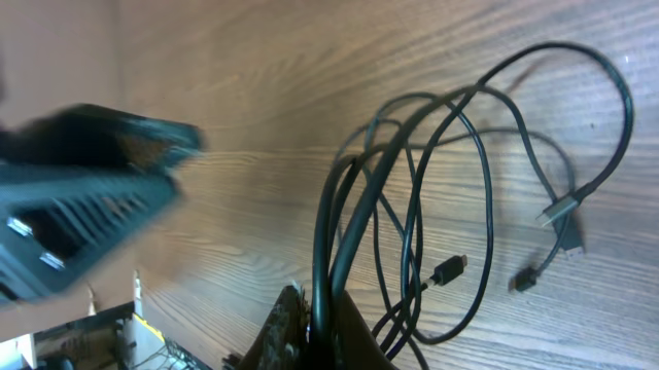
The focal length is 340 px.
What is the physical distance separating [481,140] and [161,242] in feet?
2.318

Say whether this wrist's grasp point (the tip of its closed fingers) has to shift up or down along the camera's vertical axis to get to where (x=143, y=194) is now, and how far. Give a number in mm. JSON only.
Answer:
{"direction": "up", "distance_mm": 29}

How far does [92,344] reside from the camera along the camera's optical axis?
325.4cm

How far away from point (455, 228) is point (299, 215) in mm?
213

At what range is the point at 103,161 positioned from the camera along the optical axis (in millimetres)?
205

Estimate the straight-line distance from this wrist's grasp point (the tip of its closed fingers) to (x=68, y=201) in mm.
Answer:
138

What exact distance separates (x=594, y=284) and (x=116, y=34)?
3.317 feet

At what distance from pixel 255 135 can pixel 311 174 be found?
0.412 feet

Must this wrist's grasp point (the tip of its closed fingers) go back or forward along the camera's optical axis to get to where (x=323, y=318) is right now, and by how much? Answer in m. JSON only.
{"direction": "back", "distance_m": 0.020}

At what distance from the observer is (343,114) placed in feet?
1.308

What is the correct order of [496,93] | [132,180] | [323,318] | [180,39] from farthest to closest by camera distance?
[180,39] > [496,93] > [132,180] > [323,318]

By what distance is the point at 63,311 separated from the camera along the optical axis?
2.416ft

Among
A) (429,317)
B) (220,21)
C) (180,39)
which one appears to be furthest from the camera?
(180,39)

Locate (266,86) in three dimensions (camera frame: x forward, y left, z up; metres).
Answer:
(0.482, 0.087, 0.140)

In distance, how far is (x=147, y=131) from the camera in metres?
0.209

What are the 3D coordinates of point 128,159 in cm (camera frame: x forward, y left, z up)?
(21.1, 12.6, 1.5)

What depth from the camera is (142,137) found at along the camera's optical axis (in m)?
0.210

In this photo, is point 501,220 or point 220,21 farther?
point 220,21

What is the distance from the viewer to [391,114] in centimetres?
35.9

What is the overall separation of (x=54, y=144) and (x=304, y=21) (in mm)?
328

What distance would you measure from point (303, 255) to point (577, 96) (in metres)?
0.350

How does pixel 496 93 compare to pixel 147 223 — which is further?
pixel 496 93

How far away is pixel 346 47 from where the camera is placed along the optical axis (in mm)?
388

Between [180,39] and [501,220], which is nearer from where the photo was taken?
[501,220]

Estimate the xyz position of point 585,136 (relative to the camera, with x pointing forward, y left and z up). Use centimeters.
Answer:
(25.5, -19.9, 3.6)

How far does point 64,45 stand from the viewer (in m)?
0.732

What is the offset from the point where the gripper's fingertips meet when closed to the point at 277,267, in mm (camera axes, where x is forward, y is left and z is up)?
(407, 73, -92)
